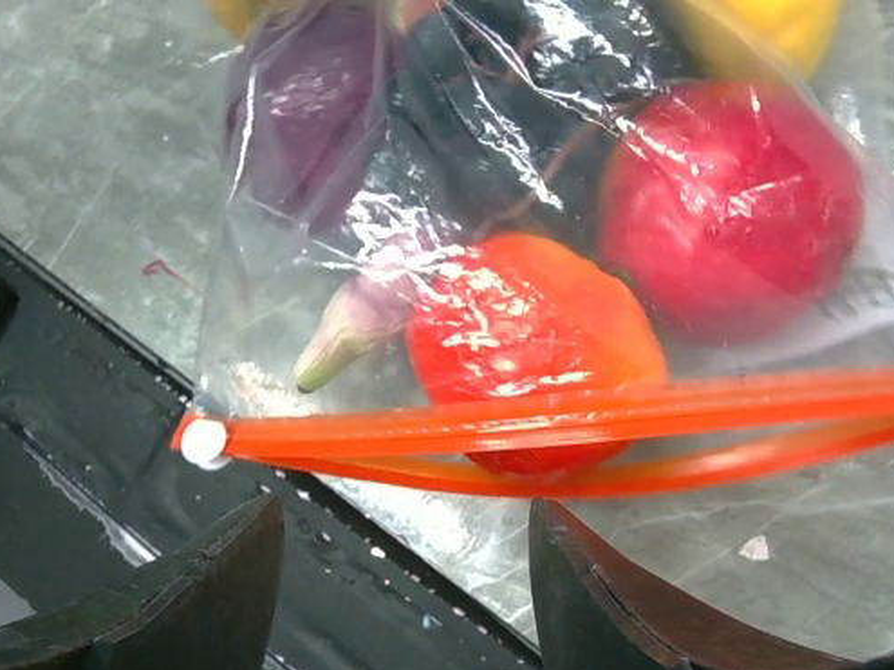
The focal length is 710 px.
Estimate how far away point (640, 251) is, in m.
0.19
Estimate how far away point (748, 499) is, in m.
0.24
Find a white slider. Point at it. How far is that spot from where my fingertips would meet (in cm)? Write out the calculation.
Where the fingertips would meet: at (401, 518), depth ≈ 14.9 cm
White slider: at (203, 441), depth ≈ 22.9 cm
Ahead = object depth - fingertip depth = 22.9 - 14.9 = 8.0 cm
Right of the fingertips ≈ -6.7 cm
Down from the fingertips ≈ -1.5 cm
Straight-line distance = √(ahead² + right² + down²) = √(8.0² + (-6.7)² + (-1.5)²) = 10.5 cm
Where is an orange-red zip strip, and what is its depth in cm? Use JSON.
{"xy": [595, 425], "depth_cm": 16.7}
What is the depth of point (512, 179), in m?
0.20
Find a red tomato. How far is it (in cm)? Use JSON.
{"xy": [730, 199], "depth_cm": 18.2}
